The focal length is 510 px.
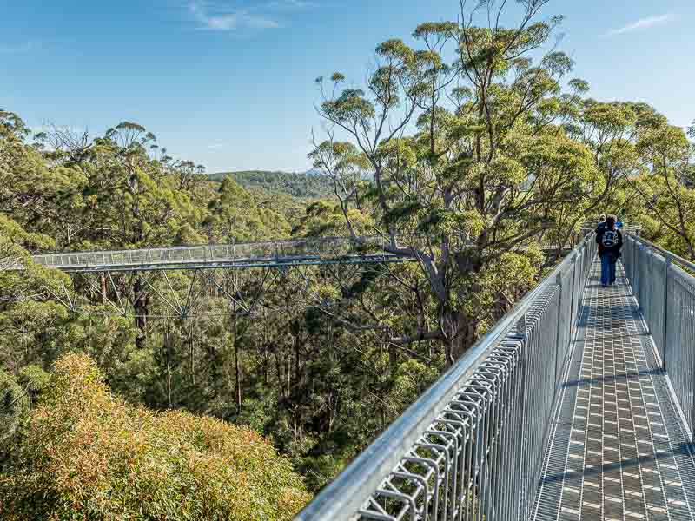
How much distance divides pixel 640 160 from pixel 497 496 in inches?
805

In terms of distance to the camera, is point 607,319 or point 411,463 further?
point 607,319

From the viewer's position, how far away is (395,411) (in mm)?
18141

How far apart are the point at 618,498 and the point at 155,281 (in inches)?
1082

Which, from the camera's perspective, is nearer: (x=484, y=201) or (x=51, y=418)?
(x=51, y=418)

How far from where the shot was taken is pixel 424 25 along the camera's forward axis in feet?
49.3

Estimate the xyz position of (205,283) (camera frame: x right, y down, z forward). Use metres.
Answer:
(-7.65, 1.24, 27.31)

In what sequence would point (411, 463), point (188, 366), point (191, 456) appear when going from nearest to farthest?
point (411, 463) < point (191, 456) < point (188, 366)

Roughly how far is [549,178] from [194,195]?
33539 millimetres

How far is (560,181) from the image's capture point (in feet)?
47.9

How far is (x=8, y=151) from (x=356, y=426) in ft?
72.3

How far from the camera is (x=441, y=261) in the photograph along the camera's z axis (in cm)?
1473

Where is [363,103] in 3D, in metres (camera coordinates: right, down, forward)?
(0.48, -4.72, 15.28)

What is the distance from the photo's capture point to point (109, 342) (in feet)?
71.2

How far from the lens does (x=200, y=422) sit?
1206cm

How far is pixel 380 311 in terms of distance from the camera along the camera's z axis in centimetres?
2166

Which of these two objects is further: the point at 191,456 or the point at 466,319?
the point at 466,319

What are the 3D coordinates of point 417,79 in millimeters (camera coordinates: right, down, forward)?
(2130, -5516, 15445)

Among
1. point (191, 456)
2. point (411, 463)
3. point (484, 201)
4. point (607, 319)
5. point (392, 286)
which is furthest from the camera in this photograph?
point (392, 286)

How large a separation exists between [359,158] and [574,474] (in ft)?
50.7

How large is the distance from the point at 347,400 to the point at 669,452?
20247 millimetres

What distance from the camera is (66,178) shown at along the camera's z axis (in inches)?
1066

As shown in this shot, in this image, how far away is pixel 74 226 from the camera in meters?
28.4
